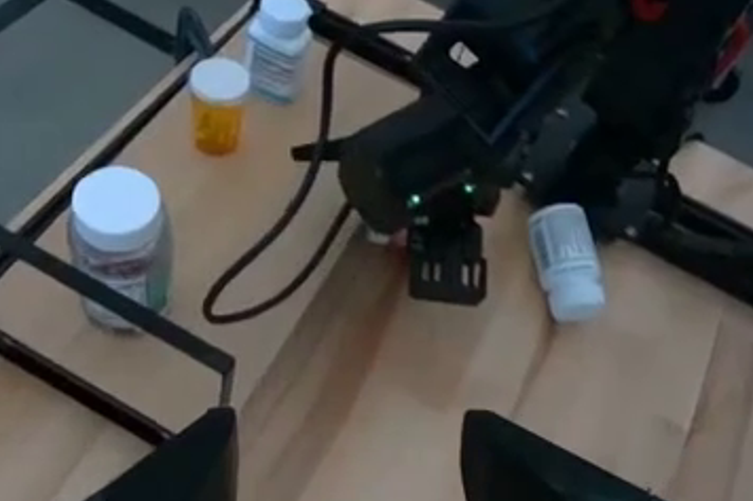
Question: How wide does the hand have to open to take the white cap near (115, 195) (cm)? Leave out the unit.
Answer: 5

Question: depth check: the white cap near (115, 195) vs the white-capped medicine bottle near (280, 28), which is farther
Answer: white-capped medicine bottle

